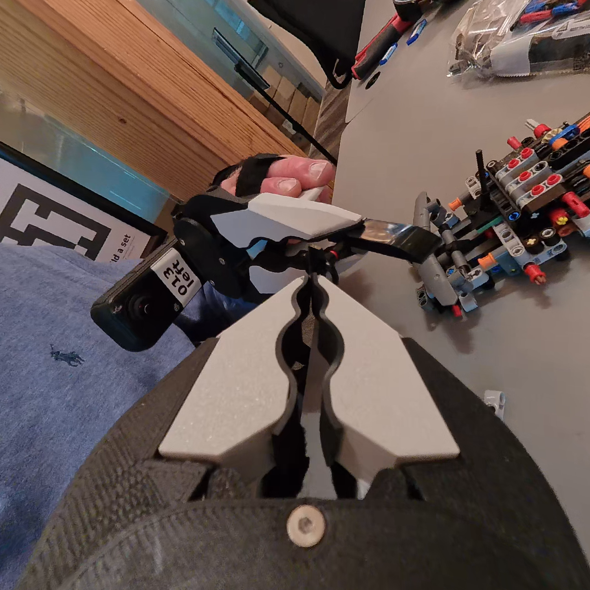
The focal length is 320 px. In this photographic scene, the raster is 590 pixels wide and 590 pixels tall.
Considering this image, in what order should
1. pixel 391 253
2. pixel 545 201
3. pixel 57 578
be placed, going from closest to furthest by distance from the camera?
pixel 57 578, pixel 391 253, pixel 545 201

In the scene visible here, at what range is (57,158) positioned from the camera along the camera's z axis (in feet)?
9.710

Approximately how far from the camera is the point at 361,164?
45.8 centimetres

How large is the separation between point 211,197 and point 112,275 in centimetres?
28.0

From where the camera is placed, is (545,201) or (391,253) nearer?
(391,253)

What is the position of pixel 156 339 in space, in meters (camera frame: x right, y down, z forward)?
(-0.096, 0.032, 0.227)

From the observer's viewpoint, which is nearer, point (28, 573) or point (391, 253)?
point (28, 573)

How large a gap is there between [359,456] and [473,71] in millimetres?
409

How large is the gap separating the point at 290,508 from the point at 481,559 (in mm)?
29

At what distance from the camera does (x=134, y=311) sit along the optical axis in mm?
216

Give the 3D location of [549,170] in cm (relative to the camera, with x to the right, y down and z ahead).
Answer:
(14.7, -7.1, 17.8)

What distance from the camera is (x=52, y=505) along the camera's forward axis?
226 mm

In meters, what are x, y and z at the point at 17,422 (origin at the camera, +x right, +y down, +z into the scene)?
(-0.209, 0.097, 0.246)

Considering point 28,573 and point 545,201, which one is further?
point 545,201

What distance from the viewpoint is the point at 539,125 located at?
0.203 meters

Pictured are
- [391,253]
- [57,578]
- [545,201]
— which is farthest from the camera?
[545,201]

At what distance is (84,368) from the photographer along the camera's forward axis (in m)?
0.291

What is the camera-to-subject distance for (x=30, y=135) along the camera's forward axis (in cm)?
284.6

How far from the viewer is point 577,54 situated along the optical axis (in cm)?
22.6

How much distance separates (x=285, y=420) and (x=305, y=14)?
101.5cm

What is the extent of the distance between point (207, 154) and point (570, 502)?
616 mm

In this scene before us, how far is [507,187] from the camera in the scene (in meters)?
0.192

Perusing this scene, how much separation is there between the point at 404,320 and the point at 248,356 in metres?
0.195
